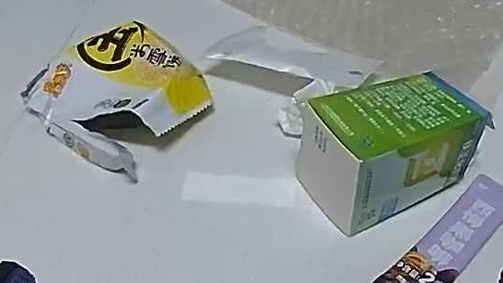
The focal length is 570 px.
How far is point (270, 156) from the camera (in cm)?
29.6
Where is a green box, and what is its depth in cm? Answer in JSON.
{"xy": [386, 145], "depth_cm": 23.2}
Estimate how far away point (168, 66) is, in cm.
31.6
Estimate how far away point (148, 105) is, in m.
0.284
